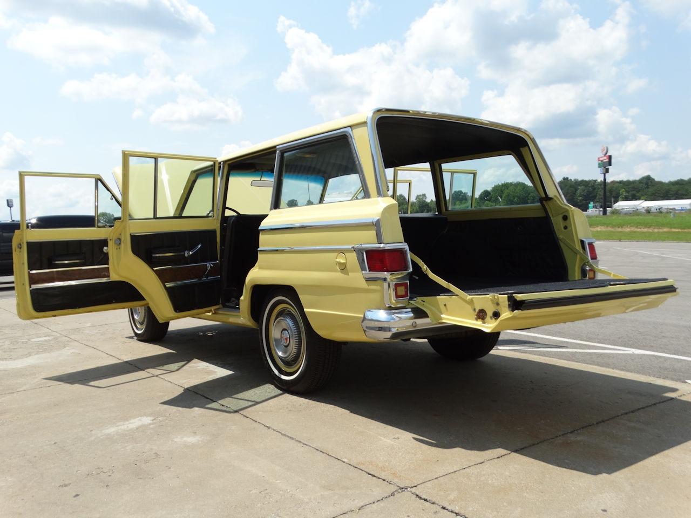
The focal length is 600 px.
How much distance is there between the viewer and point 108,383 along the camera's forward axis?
5492mm

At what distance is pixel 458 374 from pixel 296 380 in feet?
5.32

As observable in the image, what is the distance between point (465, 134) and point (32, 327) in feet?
23.0

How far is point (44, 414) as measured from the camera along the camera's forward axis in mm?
4645

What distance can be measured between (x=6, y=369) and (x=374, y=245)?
4512 mm

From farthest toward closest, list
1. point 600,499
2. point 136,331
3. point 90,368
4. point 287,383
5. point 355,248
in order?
point 136,331
point 90,368
point 287,383
point 355,248
point 600,499

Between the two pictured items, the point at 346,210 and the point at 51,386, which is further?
the point at 51,386

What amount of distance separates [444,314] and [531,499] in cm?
122

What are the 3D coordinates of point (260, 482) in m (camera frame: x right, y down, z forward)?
(-0.47, 1.24, 3.31)

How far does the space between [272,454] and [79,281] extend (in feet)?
10.3

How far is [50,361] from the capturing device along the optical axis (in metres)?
6.50

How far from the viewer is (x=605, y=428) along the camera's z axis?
4.09 m

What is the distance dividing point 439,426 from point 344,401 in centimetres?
90

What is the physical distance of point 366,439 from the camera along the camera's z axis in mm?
3941

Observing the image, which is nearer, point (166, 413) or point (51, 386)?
point (166, 413)

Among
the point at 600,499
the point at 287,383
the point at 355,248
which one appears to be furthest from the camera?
the point at 287,383

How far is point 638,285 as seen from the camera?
14.1 feet

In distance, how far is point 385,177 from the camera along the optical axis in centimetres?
412

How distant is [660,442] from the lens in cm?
383

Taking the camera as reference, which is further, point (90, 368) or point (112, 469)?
point (90, 368)

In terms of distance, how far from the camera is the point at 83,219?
1438 cm

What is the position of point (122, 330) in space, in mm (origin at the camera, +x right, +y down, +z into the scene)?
(-3123, 1001, 8336)

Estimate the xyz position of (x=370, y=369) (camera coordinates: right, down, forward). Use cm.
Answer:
(24, 107, 577)
